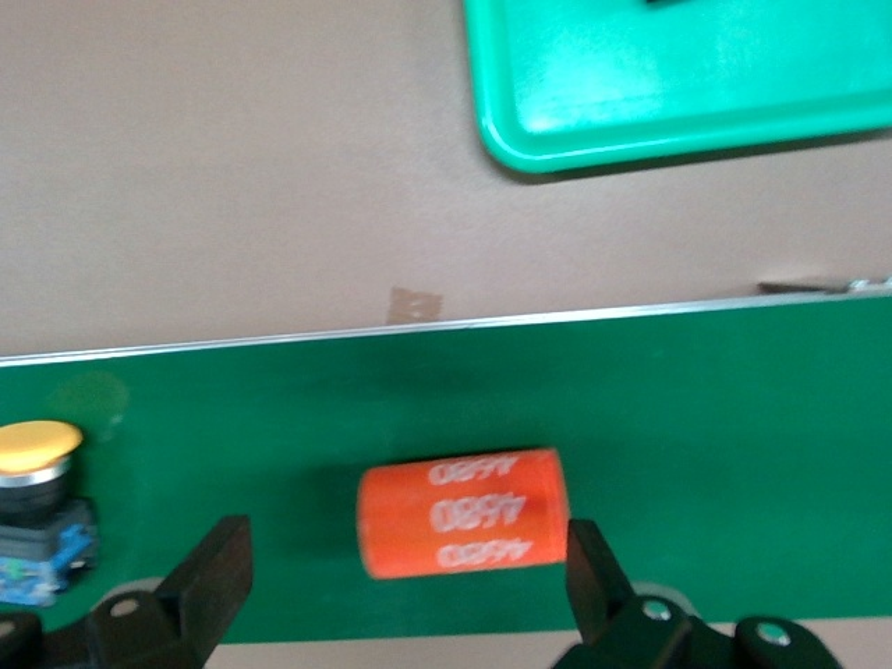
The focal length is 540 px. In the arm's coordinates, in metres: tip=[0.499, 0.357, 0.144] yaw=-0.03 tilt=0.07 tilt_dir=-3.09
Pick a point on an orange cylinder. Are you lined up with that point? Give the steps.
Orange cylinder: at (463, 514)
Going straight down, the gripper lands at: (429, 472)
Error right in the image: about 0.014 m
Error up in the image: about -0.012 m
Image right, in the arm's axes = (cos(yaw), sin(yaw)) = (cos(-0.03), sin(-0.03)) = (1.000, -0.030)
Image up, in the arm's axes = (-sin(yaw), cos(yaw)) = (0.030, 1.000)
Move = error right * image right + error up * image up = 0.014 * (1.000, -0.030) + (-0.012) * (0.030, 1.000) = (0.014, -0.012) m
Goal = tip + move = (0.499, 0.357) + (0.014, -0.012) = (0.513, 0.345) m
Distance to move = sqrt(0.014^2 + (-0.012)^2) = 0.018 m
Lined up (within 0.02 m)? 0.018 < 0.02, so yes
